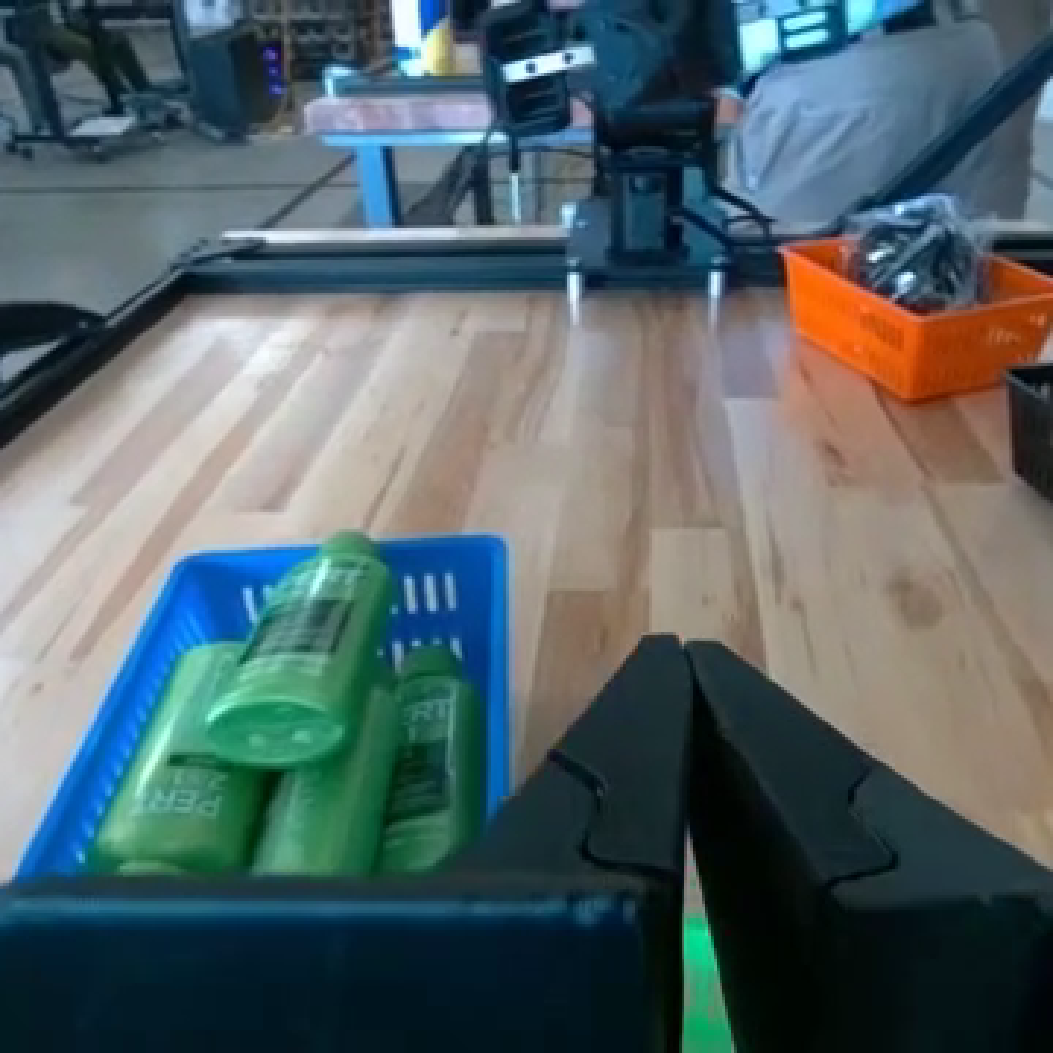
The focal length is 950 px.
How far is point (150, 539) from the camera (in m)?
0.45
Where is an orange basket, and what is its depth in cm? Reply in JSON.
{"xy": [931, 355], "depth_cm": 52.9}
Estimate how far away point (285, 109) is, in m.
5.72
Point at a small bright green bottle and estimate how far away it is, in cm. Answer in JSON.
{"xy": [176, 829], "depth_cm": 24.0}
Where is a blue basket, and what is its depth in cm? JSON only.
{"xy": [451, 568], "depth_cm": 33.6}
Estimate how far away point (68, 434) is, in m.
0.55
